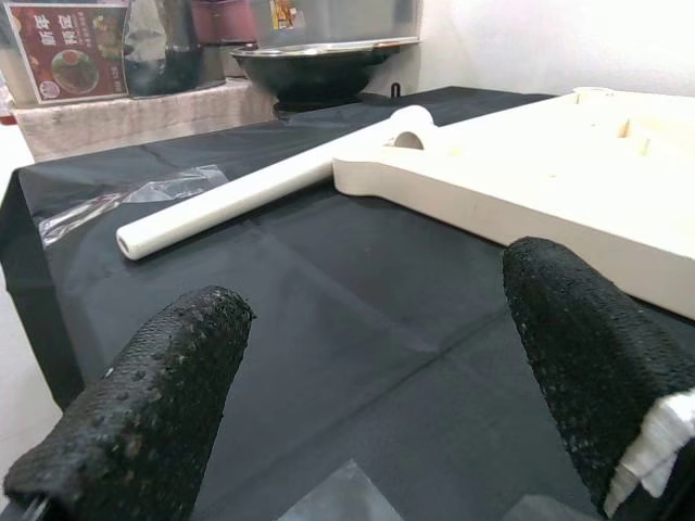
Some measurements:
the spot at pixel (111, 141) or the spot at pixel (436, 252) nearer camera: The spot at pixel (436, 252)
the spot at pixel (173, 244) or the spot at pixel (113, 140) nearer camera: The spot at pixel (173, 244)
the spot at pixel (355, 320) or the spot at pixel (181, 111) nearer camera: The spot at pixel (355, 320)
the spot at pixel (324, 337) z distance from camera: 24.3 cm
